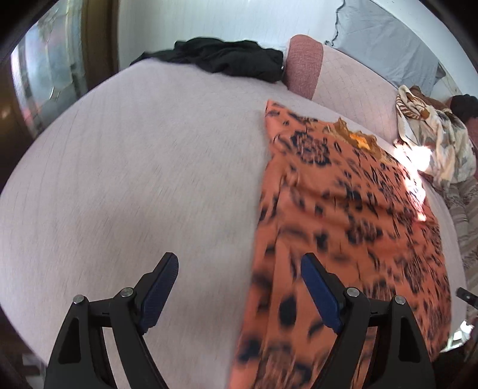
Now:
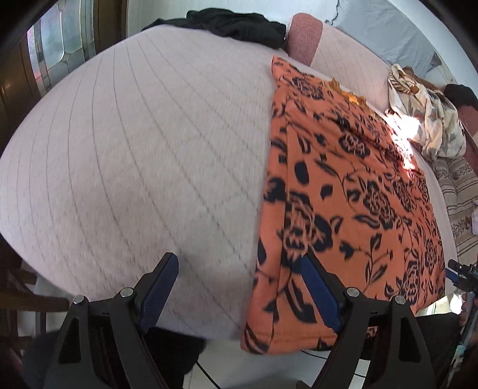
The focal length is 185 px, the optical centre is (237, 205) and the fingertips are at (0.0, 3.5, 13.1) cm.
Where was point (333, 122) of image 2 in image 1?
[340, 204]
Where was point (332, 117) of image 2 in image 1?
[340, 194]
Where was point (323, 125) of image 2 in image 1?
[327, 217]
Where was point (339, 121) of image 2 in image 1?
[349, 196]
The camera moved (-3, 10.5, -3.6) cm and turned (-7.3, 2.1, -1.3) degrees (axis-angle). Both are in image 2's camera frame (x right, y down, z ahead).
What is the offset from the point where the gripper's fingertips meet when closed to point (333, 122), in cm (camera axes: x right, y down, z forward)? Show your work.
Match in image 1: (340, 204)
Lens distortion: too large to triangulate
Depth by eye ≈ 24.1 cm
Right of the camera ≈ 15.0 cm
Down from the camera ≈ -13.0 cm
Offset = (right, down, depth) - fingertips = (15.0, -13.0, 24.1) - (0.0, 3.5, 13.1) = (15.0, -16.5, 11.0) cm
Is that point where the fingertips would close? no
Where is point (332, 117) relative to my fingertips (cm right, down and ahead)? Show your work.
Match in image 1: (340, 194)
Lens distortion: too large to triangulate
Depth by eye ≈ 24.5 cm
Right of the camera ≈ 15.4 cm
Down from the camera ≈ -14.1 cm
Offset = (right, down, depth) - fingertips = (15.4, -14.1, 24.5) - (0.0, 3.5, 13.1) = (15.4, -17.6, 11.4) cm
Is that point where the fingertips would close? no
